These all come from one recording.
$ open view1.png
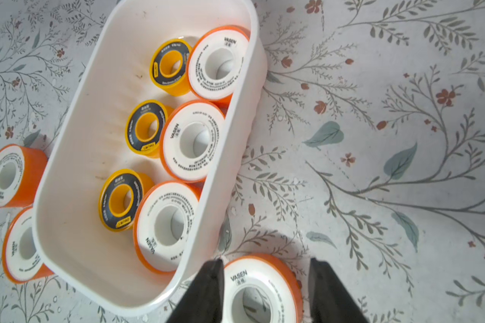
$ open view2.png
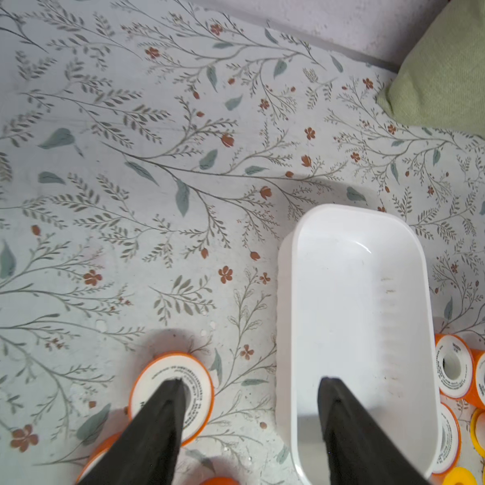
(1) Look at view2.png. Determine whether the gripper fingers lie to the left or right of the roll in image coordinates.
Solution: Left.
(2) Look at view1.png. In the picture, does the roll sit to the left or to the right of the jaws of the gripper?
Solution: Left.
